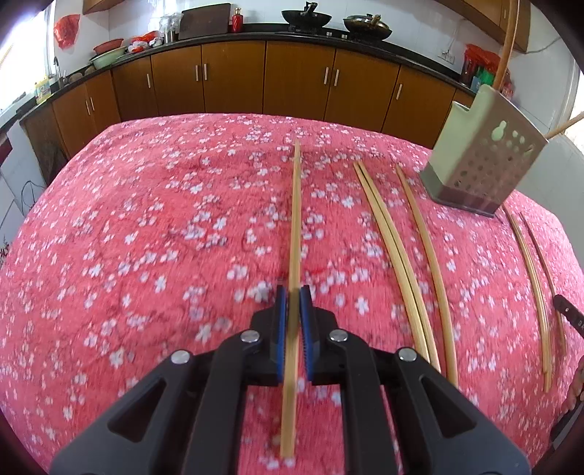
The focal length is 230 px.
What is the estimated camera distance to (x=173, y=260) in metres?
0.137

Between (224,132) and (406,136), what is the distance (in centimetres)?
143.4

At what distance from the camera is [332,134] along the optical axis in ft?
0.881

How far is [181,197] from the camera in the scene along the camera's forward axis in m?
0.174

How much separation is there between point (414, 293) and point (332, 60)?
131.3 cm

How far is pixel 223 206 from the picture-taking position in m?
0.171

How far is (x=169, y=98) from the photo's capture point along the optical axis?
1.123 metres

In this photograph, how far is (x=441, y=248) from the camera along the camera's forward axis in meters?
0.168

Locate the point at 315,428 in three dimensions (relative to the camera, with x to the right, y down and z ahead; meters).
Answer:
(0.013, 0.098, 0.085)

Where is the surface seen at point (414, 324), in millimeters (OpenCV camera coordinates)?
(80, 55, 121)

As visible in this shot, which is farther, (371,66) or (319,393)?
(371,66)

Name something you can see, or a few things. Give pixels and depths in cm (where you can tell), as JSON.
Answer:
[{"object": "single", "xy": [431, 263], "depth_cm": 15.4}, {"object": "pink floral cloth", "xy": [145, 219], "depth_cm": 15.6}, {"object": "woks", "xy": [306, 16]}, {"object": "perforated holder", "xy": [481, 160]}]

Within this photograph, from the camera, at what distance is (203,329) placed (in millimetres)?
112

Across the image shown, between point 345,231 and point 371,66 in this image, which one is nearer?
point 345,231

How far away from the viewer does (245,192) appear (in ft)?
0.601

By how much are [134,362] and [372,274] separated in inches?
6.45

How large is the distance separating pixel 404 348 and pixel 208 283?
11.2 cm

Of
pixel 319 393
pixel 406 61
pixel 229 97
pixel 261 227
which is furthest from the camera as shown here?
pixel 229 97
